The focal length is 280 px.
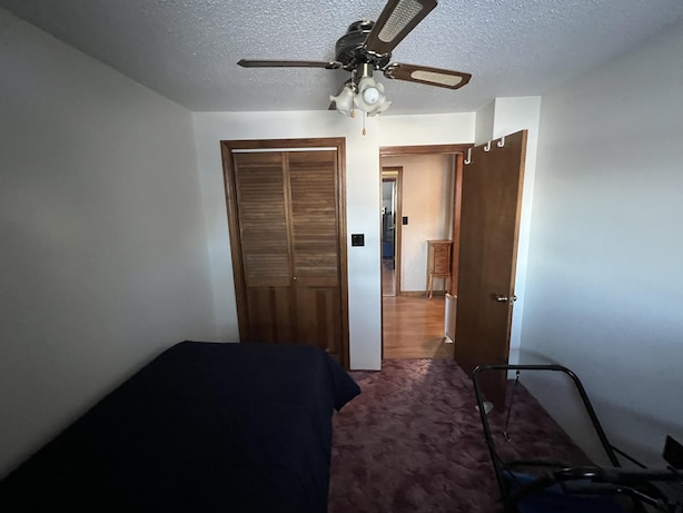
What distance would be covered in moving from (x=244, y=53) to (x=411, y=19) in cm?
93

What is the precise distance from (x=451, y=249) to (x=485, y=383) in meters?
2.49

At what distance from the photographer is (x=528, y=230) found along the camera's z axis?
7.00 feet

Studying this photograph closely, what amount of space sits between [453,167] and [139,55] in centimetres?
394

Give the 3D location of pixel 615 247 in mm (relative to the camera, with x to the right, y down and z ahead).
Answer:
(1413, -46, 1438)

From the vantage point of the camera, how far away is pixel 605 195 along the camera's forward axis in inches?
58.7

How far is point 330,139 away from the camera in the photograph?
7.47 feet

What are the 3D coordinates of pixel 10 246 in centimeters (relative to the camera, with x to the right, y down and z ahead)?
(-120, -4, 103)

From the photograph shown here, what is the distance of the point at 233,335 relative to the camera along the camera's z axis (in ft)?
8.54

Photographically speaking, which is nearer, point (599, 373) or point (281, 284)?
point (599, 373)

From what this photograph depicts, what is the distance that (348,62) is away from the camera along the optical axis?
3.67 feet

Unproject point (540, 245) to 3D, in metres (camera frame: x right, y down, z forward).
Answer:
(1.44, -0.08, 2.03)

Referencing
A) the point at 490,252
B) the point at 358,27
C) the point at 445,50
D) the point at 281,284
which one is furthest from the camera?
the point at 281,284

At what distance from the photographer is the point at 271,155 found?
7.70ft

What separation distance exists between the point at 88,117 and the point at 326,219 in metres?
1.56

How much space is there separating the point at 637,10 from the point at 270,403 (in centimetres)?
214

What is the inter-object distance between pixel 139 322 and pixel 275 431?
1.08 metres

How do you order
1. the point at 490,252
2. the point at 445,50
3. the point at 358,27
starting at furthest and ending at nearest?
the point at 490,252 → the point at 445,50 → the point at 358,27

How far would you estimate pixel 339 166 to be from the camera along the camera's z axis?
7.61 feet

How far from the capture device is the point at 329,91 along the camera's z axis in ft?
6.02

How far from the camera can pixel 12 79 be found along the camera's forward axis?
3.43ft

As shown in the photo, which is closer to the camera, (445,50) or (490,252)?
(445,50)

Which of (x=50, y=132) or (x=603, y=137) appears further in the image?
(x=603, y=137)
